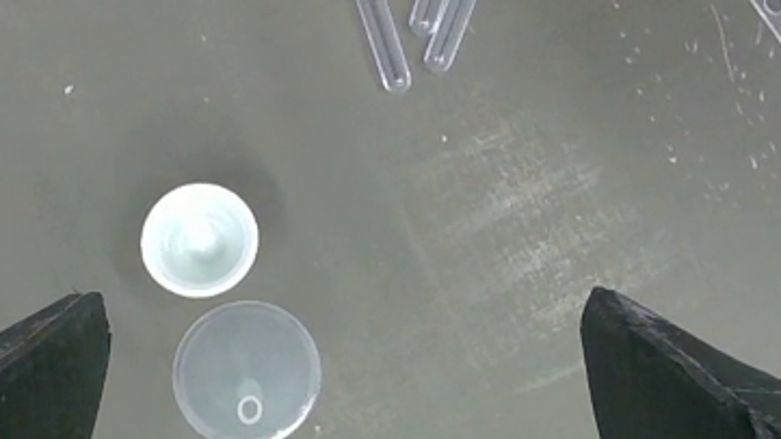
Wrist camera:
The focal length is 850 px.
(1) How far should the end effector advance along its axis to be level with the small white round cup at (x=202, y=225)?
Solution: approximately 133 millimetres
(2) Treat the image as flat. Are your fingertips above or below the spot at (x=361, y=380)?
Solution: above
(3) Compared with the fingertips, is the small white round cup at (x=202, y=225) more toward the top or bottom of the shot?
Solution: top
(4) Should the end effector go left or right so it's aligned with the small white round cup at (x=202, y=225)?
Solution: left
